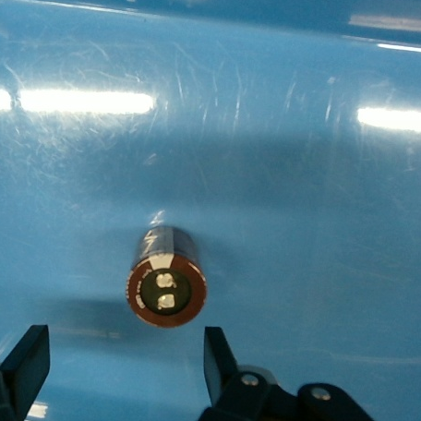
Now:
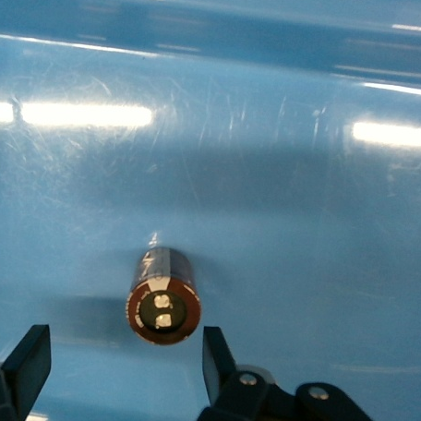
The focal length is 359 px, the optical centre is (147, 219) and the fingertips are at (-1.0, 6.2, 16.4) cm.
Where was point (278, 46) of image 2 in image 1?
[292, 3]
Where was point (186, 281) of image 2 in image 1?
[190, 258]
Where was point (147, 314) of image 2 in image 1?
[149, 294]
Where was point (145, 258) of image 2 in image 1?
[147, 236]
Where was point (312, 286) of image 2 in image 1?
[320, 269]
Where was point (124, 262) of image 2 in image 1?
[124, 242]
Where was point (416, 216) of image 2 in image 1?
out of view
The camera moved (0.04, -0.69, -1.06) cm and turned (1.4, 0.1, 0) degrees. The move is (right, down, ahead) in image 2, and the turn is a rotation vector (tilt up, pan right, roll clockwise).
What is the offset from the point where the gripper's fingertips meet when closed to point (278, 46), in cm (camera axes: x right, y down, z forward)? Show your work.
Same point in image 1: (292, 3)
Lens distortion: small
Without the rotation = (292, 3) rotated by (-1.4, -0.1, 0) degrees = (289, 15)
Shift in y = 15 - 46 = -31 px
Pixels from centre = 15 - 219 = -204 px
Depth = (focal length × move down - pixels from centre × move ahead) / shift = (359 × (-0.69) - (-204) × (-1.06)) / (-31) = (-247.71 - 216.24) / (-31) = -463.95 / (-31) = 15.0 cm
Right of the camera = (x - centre x) × depth / focal length = (278 - 147) × 15.0 / 359 = 5.5 cm
Down from the camera = (y - centre y) × depth / focal length = (46 - 219) × 15.0 / 359 = -7.2 cm
Offset = (right, down, depth) - fingertips = (5.5, -7.2, 15.0) - (-1.0, 6.2, 16.4) = (6.5, -13.4, -1.4) cm
If I closed now, would that point be between the fingertips? no
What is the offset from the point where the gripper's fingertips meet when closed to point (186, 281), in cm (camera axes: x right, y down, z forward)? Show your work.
Same point in image 1: (190, 258)
Lens distortion: small
Without the rotation = (190, 258) rotated by (-1.4, -0.1, 0) degrees = (189, 267)
Shift in y = 267 - 281 = -14 px
Pixels from centre = 267 - 219 = 48 px
Depth = (focal length × move down - pixels from centre × move ahead) / shift = (359 × (-0.69) - 48 × (-1.06)) / (-14) = (-247.71 - (-50.88)) / (-14) = -196.83 / (-14) = 14.1 cm
Right of the camera = (x - centre x) × depth / focal length = (186 - 147) × 14.1 / 359 = 1.5 cm
Down from the camera = (y - centre y) × depth / focal length = (281 - 219) × 14.1 / 359 = 2.4 cm
Offset = (right, down, depth) - fingertips = (1.5, 2.4, 14.1) - (-1.0, 6.2, 16.4) = (2.5, -3.8, -2.3) cm
If I closed now, would that point be between the fingertips? no
